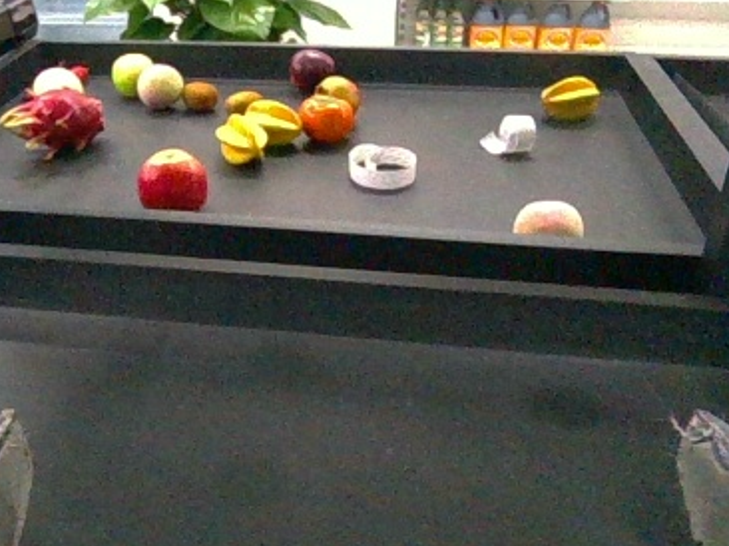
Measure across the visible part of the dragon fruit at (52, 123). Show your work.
True size ~ 12.4 cm
Edge pixels: (27, 146), (84, 94)
Apparent size = sqrt((84 - 27)**2 + (146 - 94)**2) = 77 px
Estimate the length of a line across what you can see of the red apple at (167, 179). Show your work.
True size ~ 9.1 cm
Edge pixels: (138, 179), (206, 179)
Apparent size = 206 - 138 = 68 px
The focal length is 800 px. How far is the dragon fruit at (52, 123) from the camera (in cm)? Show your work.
Depth = focal length * true size / apparent size = 800 * 12.4 / 77 = 128.8 cm
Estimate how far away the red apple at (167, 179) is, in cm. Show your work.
Depth = focal length * true size / apparent size = 800 * 9.1 / 68 = 107.1 cm
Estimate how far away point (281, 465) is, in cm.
68.7
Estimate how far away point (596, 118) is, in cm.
137.2
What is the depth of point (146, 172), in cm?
107.1
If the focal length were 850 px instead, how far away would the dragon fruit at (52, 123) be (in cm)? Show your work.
Depth = focal length * true size / apparent size = 850 * 12.4 / 77 = 136.9 cm
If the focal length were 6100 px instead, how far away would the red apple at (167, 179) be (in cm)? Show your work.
Depth = focal length * true size / apparent size = 6100 * 9.1 / 68 = 816.3 cm
